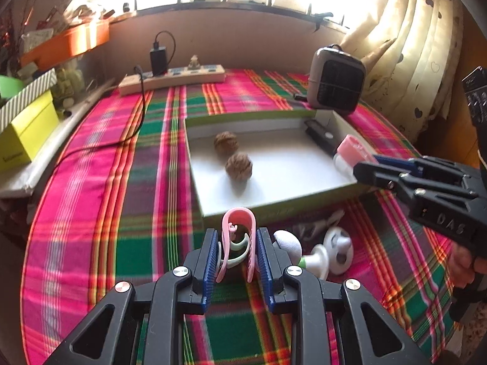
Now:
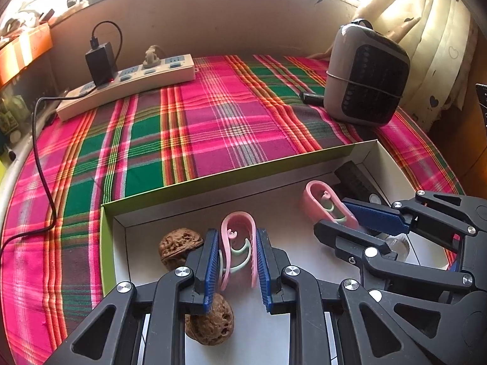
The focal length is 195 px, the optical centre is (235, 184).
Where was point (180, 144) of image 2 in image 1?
[219, 109]
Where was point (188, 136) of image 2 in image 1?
[224, 107]
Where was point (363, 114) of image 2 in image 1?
[333, 104]
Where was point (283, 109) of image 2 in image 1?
[281, 101]
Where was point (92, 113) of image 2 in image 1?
[149, 92]
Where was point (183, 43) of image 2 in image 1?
[213, 57]
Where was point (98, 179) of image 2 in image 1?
[166, 120]
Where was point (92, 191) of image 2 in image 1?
[162, 126]
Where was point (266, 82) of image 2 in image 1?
[271, 87]
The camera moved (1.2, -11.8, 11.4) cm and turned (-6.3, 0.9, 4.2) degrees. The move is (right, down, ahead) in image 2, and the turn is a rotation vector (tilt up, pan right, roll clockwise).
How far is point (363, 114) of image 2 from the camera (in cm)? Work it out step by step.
In image 1: (333, 104)
Lens distortion: too large to triangulate
Depth ≈ 19.7 cm
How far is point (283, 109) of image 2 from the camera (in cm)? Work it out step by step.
In image 1: (281, 101)
Lens distortion: too large to triangulate
Depth ≈ 22.3 cm
